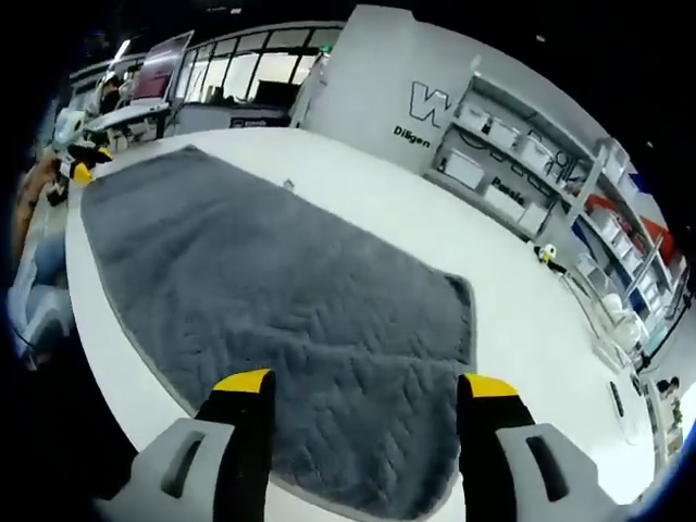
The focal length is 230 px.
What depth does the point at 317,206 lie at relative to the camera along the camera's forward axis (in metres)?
0.366

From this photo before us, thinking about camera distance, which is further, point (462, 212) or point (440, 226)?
point (462, 212)

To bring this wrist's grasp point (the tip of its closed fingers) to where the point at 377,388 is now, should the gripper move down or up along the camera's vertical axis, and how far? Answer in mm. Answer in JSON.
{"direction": "down", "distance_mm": 36}

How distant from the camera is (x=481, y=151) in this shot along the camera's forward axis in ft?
6.889

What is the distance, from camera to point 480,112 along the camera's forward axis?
1564 mm

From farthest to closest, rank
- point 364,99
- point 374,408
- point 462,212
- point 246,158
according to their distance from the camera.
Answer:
1. point 364,99
2. point 462,212
3. point 246,158
4. point 374,408

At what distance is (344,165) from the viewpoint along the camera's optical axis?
66.3 centimetres

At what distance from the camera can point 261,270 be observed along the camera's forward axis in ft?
0.713

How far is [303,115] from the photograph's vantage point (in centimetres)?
221.9

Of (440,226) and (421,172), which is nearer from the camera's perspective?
(440,226)

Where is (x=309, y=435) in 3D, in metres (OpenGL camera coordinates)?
(-0.034, -0.107, -0.119)

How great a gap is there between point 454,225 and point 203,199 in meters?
0.579

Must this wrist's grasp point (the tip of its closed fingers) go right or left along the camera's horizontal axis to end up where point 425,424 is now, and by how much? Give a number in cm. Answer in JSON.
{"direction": "right", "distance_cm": 3.8}

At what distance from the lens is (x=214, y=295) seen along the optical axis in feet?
0.567

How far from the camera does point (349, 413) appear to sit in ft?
0.453

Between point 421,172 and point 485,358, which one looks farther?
point 421,172

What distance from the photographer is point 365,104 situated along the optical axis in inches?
87.77

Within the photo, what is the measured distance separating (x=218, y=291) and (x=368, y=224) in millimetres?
269

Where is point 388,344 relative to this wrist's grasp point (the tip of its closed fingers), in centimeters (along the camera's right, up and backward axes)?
(1.4, -1.2, -7.6)

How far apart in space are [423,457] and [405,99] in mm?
2950

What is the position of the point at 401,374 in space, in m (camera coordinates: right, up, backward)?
(0.034, -0.086, -0.176)

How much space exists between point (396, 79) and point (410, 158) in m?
1.034

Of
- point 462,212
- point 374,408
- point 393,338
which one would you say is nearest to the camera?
point 374,408

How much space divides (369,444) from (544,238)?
2.164 metres

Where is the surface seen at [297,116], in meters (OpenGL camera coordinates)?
(-0.756, 1.825, -2.204)

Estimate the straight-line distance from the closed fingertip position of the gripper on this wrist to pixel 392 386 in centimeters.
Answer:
5.4

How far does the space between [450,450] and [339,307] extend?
0.538 feet
